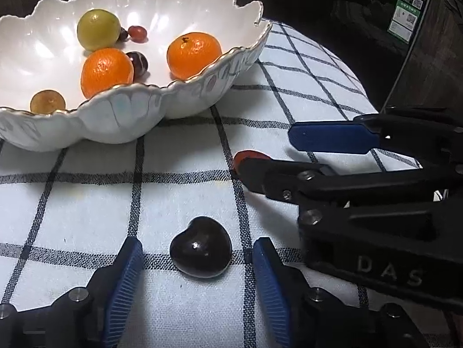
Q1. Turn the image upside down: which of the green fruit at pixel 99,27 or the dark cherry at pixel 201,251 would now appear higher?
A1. the dark cherry

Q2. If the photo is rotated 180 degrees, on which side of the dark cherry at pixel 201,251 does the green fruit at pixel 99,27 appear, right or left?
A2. right

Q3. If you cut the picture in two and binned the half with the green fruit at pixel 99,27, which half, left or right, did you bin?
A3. left

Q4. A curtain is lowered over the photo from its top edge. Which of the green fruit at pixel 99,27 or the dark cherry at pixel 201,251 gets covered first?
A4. the green fruit

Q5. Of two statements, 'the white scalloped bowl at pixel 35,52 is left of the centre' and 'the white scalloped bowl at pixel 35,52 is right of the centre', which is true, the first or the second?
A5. the first

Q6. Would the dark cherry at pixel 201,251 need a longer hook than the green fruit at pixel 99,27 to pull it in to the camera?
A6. no

